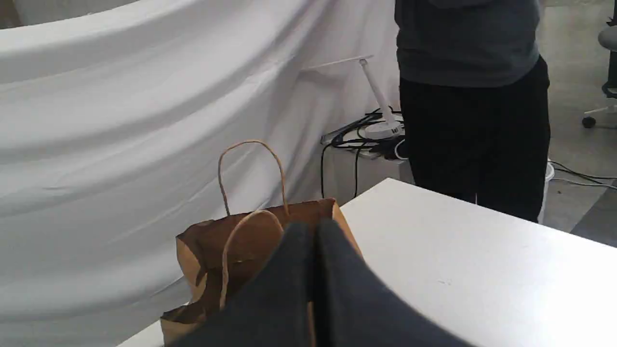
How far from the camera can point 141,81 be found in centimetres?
115.9

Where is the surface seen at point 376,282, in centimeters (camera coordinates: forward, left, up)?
(8.6, -1.4, -2.6)

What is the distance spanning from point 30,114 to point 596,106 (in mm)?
3679

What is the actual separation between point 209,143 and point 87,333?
0.628 m

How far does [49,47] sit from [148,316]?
832mm

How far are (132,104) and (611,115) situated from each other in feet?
10.737

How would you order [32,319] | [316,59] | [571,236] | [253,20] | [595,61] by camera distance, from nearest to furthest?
[571,236]
[32,319]
[253,20]
[316,59]
[595,61]

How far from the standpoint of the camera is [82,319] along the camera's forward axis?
120.1cm

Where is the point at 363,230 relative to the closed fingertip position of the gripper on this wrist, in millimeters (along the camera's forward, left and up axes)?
(809, -127, -147)

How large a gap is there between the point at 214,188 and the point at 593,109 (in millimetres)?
3099

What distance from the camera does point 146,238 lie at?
50.67 inches

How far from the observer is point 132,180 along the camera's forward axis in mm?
1194

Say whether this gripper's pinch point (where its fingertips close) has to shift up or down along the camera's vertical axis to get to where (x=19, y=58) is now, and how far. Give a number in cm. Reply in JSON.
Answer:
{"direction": "up", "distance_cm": 23.0}

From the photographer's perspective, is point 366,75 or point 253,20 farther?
point 366,75

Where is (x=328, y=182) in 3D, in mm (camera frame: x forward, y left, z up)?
(2099, -122, -165)

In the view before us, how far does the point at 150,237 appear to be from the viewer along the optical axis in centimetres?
129.9

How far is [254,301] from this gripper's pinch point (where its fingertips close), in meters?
0.048

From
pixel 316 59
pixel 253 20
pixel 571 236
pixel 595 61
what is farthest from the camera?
pixel 595 61

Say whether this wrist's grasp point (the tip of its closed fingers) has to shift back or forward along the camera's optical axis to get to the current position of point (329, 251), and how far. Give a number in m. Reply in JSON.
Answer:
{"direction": "back", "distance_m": 0.025}

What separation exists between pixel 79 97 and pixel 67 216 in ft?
0.991

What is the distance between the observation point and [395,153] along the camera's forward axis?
5.615 feet

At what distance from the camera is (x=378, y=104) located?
1.883 meters

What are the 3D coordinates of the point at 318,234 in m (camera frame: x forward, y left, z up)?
(0.107, -0.004, -0.021)

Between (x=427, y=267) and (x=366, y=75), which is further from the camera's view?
(x=366, y=75)

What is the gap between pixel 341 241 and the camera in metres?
0.102

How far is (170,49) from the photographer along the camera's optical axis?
3.946ft

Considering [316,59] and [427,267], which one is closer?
[427,267]
